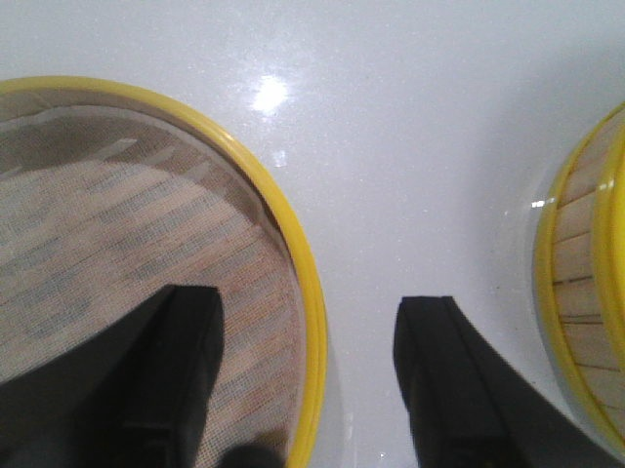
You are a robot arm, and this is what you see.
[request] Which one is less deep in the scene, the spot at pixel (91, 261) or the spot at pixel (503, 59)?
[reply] The spot at pixel (91, 261)
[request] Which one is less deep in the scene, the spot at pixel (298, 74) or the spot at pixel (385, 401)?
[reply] The spot at pixel (385, 401)
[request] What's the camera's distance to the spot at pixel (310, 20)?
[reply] Approx. 278mm
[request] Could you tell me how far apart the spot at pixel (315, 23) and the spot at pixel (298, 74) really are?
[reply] Approx. 34mm
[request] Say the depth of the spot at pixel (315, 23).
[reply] Approx. 278mm
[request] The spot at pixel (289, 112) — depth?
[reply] Approx. 265mm
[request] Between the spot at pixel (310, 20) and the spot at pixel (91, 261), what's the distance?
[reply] Approx. 177mm
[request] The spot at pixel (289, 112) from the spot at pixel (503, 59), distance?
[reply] Approx. 123mm
